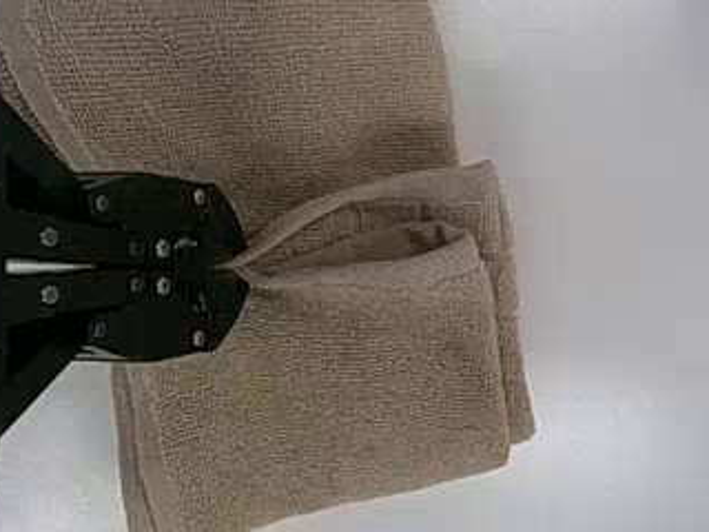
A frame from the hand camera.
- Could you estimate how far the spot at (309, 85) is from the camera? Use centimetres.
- 20.6 centimetres
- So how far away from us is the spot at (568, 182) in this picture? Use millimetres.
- 254 millimetres
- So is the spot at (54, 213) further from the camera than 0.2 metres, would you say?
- no
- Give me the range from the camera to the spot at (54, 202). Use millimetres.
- 142 millimetres
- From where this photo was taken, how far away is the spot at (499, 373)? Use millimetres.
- 234 millimetres
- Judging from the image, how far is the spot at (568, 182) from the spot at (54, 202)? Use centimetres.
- 23.1 centimetres
